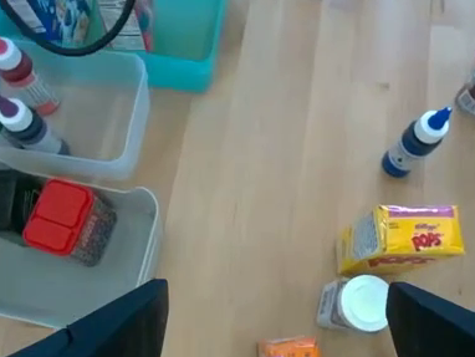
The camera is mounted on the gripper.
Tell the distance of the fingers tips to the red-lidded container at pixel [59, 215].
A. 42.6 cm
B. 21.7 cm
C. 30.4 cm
C
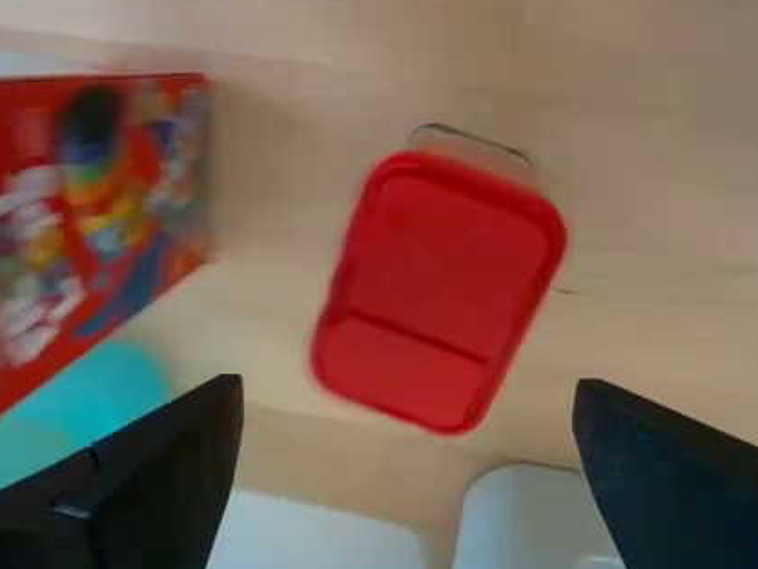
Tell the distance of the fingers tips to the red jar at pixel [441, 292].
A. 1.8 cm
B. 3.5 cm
B
